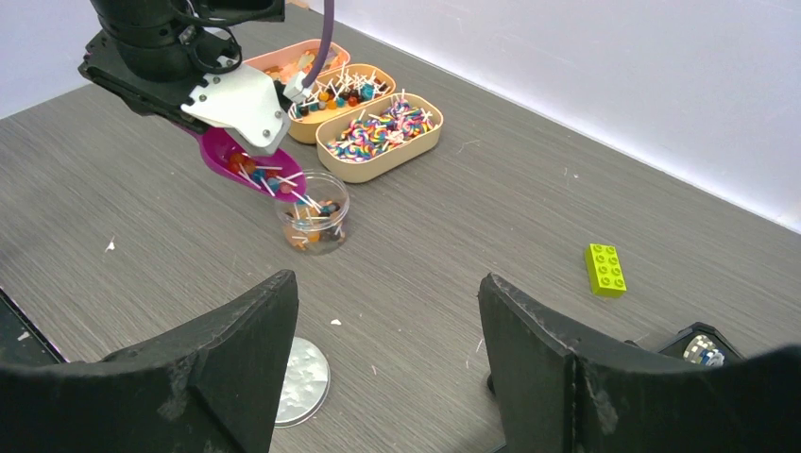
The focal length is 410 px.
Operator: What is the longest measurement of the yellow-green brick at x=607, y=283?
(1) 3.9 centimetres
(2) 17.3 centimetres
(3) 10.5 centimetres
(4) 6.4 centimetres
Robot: 4
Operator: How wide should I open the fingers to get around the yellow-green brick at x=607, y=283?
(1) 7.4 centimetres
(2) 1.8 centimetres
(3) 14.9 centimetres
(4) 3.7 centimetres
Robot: 4
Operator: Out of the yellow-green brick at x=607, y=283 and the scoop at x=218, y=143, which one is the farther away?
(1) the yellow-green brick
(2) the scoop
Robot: 1
